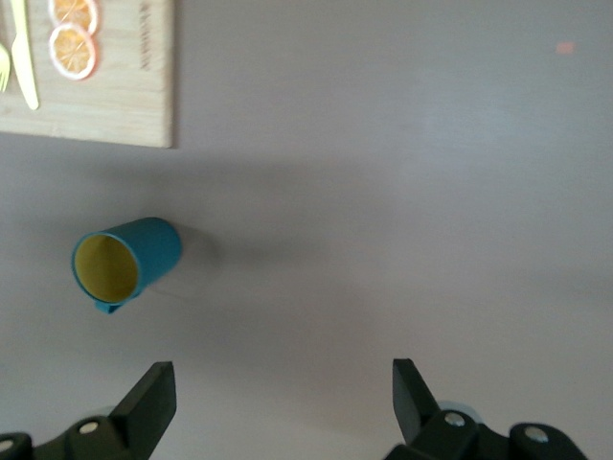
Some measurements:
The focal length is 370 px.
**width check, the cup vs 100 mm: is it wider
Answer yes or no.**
No

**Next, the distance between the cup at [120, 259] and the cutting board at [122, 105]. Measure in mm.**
181 mm

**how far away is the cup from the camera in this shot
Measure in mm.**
447 mm

